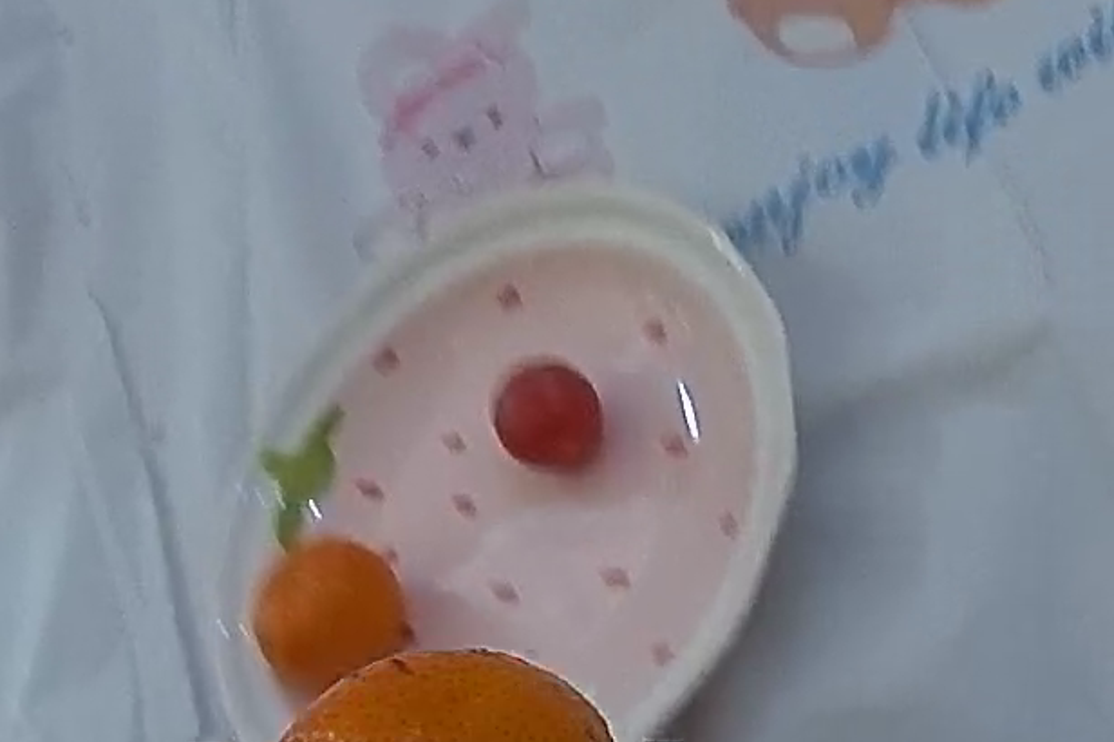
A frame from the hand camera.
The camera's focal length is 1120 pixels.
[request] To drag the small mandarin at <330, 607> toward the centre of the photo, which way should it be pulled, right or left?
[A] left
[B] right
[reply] B
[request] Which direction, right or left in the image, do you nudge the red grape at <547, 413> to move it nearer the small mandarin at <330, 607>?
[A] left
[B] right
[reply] A
